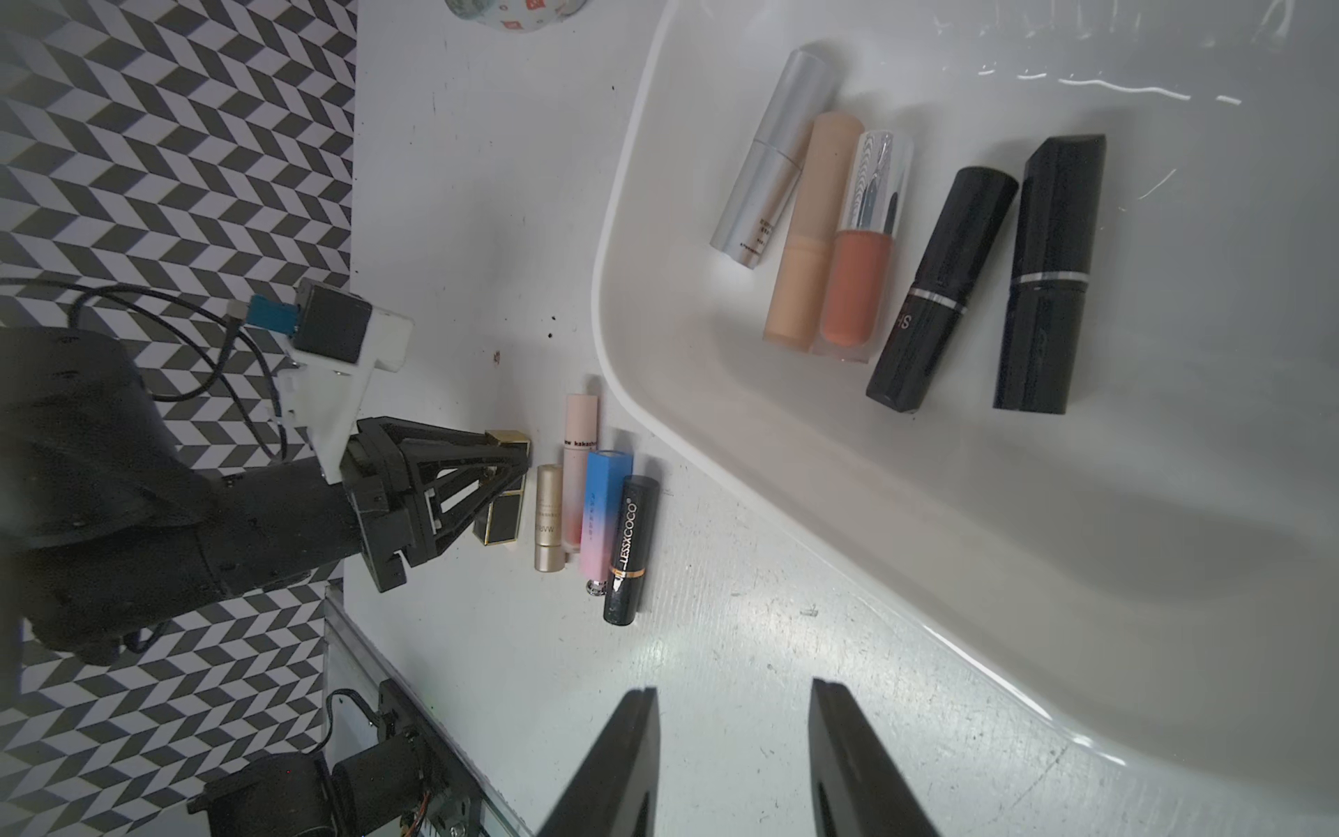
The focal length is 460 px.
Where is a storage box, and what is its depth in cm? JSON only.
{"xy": [943, 507], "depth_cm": 17.3}
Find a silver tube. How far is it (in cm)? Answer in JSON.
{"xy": [779, 151], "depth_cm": 18.8}
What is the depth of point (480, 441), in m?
0.307
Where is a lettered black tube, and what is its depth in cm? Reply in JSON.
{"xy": [629, 552], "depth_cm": 25.5}
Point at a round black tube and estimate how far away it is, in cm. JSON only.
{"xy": [943, 291], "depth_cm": 15.5}
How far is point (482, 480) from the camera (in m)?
0.309
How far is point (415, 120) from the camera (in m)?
0.420
